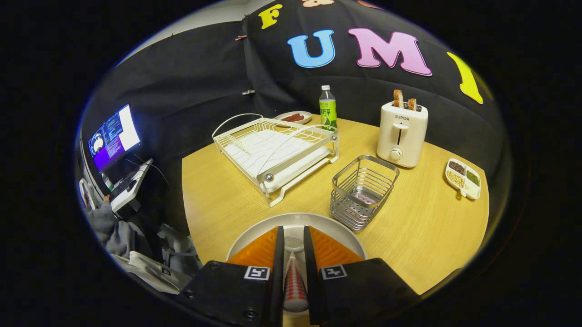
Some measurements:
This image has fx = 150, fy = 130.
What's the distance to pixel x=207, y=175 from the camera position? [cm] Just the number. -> 45.1
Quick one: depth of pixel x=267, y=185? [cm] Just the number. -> 34.6
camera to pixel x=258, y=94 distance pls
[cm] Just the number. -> 101.1
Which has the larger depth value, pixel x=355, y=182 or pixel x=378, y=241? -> pixel x=355, y=182
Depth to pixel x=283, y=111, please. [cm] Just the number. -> 103.2
